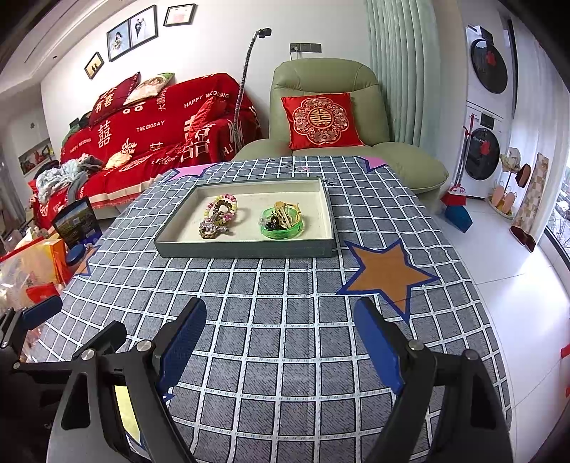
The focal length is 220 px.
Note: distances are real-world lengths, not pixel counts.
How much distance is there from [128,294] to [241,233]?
0.222m

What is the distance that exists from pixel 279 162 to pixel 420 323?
56.1 cm

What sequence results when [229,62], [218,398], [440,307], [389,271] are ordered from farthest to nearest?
[229,62], [389,271], [440,307], [218,398]

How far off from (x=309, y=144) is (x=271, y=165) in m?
0.577

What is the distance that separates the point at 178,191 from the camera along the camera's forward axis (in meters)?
0.549

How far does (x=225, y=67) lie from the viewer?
1.359 metres

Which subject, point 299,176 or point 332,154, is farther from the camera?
point 332,154

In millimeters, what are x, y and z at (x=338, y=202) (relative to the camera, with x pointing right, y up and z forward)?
(122, 83, 431)

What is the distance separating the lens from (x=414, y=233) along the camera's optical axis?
1.137 ft

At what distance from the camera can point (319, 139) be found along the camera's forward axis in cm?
105.2

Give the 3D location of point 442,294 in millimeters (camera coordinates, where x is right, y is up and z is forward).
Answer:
(230, -72, 240)

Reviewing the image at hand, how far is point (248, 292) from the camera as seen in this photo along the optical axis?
0.923 ft

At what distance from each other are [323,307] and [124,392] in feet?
0.899

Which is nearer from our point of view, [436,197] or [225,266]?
[225,266]

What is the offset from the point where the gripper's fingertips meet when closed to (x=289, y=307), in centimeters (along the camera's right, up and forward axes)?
(1.1, -4.1, 13.0)

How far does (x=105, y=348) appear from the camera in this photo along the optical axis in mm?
93

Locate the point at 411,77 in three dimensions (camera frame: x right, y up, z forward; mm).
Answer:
(741, 929, 790)

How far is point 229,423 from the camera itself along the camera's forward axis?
0.508ft

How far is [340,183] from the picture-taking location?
0.498 meters

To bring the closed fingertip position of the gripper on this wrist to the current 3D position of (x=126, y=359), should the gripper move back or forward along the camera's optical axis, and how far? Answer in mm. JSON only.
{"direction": "back", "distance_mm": 68}

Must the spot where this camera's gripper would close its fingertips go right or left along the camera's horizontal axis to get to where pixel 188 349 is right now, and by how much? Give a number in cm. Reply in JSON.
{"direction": "left", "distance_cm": 4.2}

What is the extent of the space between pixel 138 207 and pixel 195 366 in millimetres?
477

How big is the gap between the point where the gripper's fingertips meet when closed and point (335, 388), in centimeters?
12.9

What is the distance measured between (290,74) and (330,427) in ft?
5.188

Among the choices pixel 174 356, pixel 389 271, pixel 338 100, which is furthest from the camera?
pixel 338 100

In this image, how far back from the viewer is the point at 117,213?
1.317m
